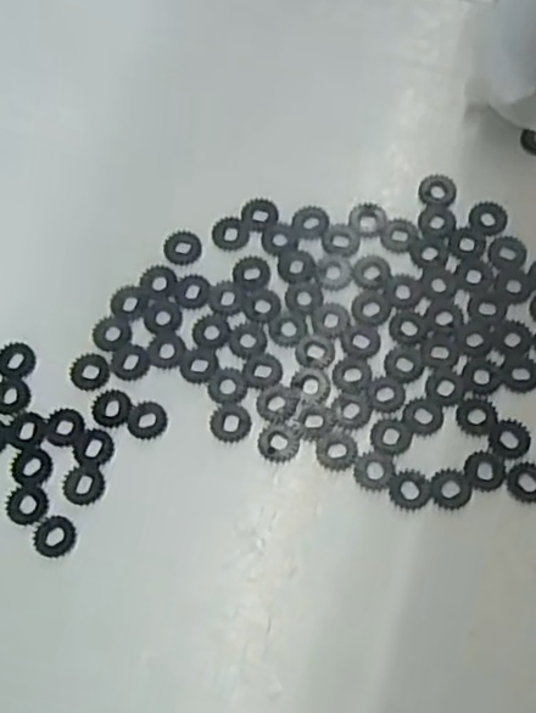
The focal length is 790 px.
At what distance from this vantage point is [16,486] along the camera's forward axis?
0.207 m

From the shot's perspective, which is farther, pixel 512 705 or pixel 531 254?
pixel 531 254

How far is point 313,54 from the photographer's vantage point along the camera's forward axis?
0.260 meters

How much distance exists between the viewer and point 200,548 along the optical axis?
0.197 metres

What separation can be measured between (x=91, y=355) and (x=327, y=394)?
0.066m

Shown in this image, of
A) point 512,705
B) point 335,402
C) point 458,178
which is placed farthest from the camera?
point 458,178

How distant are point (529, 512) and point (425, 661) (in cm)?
4.6

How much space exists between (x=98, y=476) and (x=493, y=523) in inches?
4.04

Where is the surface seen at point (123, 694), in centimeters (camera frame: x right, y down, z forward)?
(-3.5, 8.1, 18.4)

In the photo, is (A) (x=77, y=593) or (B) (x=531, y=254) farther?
(B) (x=531, y=254)

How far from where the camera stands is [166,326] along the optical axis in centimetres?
22.3

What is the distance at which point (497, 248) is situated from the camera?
8.81 inches

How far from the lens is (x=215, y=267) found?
0.753 feet

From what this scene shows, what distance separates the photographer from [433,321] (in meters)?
0.217

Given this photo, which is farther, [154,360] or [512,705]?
[154,360]

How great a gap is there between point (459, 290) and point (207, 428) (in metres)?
0.079

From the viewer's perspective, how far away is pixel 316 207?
234mm

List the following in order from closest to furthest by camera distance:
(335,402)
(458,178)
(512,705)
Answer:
(512,705) → (335,402) → (458,178)

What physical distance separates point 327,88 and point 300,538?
14.2 cm

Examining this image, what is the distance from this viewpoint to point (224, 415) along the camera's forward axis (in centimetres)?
21.1

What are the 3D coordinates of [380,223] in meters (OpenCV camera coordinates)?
(0.032, -0.038, 0.230)

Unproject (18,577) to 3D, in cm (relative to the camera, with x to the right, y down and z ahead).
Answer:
(-6.3, 5.6, 19.7)
